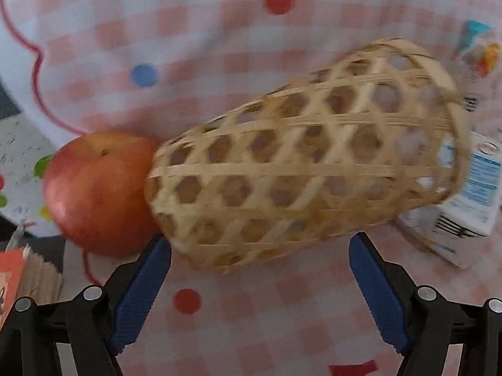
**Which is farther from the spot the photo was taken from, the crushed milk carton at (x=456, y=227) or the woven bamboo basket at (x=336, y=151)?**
crushed milk carton

